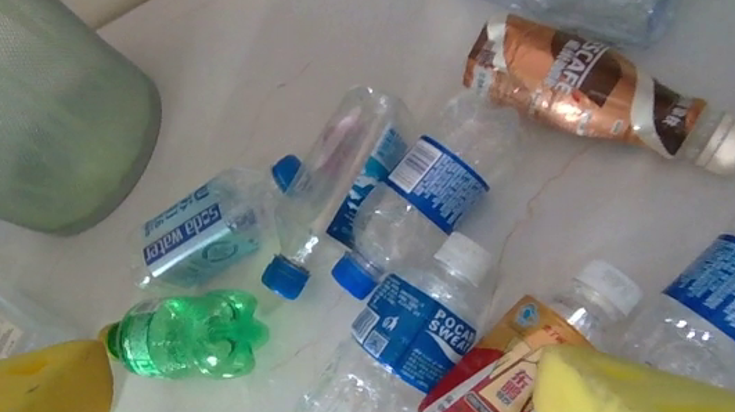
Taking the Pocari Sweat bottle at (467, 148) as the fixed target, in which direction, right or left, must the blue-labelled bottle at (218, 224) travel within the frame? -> Right.
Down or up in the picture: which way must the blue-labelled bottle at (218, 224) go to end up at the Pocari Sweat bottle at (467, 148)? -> Up.
